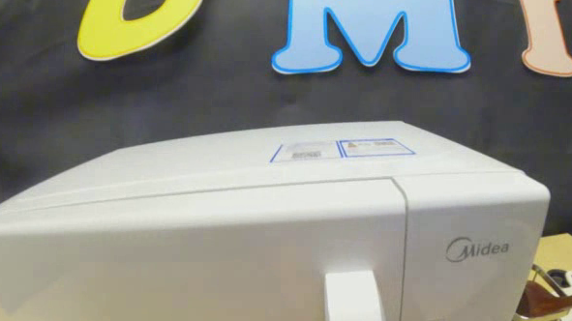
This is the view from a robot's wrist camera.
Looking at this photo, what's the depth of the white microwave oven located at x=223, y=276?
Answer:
12.3 centimeters
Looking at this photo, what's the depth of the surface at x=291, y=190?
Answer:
12.7 centimeters
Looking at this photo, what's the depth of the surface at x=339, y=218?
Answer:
11.3 centimeters
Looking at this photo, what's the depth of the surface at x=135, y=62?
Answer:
50.7 centimeters
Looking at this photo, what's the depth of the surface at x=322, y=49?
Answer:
50.8 centimeters
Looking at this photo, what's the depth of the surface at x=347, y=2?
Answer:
48.7 centimeters
